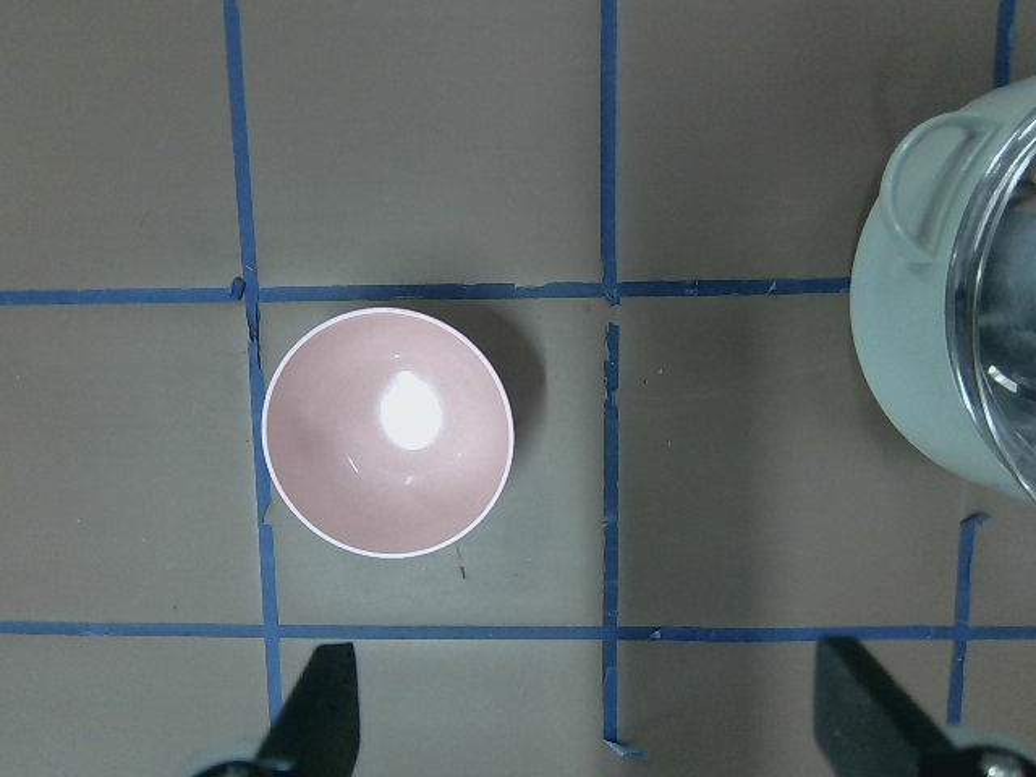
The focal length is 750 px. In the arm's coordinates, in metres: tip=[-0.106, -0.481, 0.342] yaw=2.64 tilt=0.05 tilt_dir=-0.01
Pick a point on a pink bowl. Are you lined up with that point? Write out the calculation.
Pink bowl: pixel (386, 411)
Where the gripper would land: (564, 409)
Error right in the picture ≈ -0.119 m
Error up in the picture ≈ -0.001 m
Picture right, in the arm's axes = (cos(yaw), sin(yaw)) = (cos(2.64), sin(2.64)) = (-0.877, 0.481)
Picture up, in the arm's axes = (-sin(yaw), cos(yaw)) = (-0.481, -0.877)
Move = error right × picture right + error up × picture up = -0.119 × (-0.877, 0.481) + (-0.001) × (-0.481, -0.877) = (0.105, -0.056) m
Goal = tip + move = (-0.106, -0.481) + (0.105, -0.056) = (-0.001, -0.537) m
Length of the move = √(0.105² + (-0.056)²) = 0.119 m
Lined up (within 0.02 m)? 0.119 ≥ 0.02, so no
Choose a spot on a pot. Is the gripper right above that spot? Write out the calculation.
Pot: pixel (944, 271)
Where the gripper would land: (564, 409)
Error right in the picture ≈ 0.179 m
Error up in the picture ≈ 0.087 m
Picture right, in the arm's axes = (cos(yaw), sin(yaw)) = (cos(2.64), sin(2.64)) = (-0.877, 0.481)
Picture up, in the arm's axes = (-sin(yaw), cos(yaw)) = (-0.481, -0.877)
Move = error right × picture right + error up × picture up = 0.179 × (-0.877, 0.481) + 0.087 × (-0.481, -0.877) = (-0.199, 0.010) m
Goal = tip + move = (-0.106, -0.481) + (-0.199, 0.010) = (-0.305, -0.471) m
Length of the move = √((-0.199)² + 0.010²) = 0.199 m
Lined up (within 0.02 m)? 0.199 ≥ 0.02, so no
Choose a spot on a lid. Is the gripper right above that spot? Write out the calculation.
Lid: pixel (1009, 381)
Where the gripper would land: (564, 409)
Error right in the picture ≈ 0.259 m
Error up in the picture ≈ 0.025 m
Picture right, in the arm's axes = (cos(yaw), sin(yaw)) = (cos(2.64), sin(2.64)) = (-0.877, 0.481)
Picture up, in the arm's axes = (-sin(yaw), cos(yaw)) = (-0.481, -0.877)
Move = error right × picture right + error up × picture up = 0.259 × (-0.877, 0.481) + 0.025 × (-0.481, -0.877) = (-0.239, 0.103) m
Goal = tip + move = (-0.106, -0.481) + (-0.239, 0.103) = (-0.345, -0.378) m
Length of the move = √((-0.239)² + 0.103²) = 0.260 m
Lined up (within 0.02 m)? 0.260 ≥ 0.02, so no
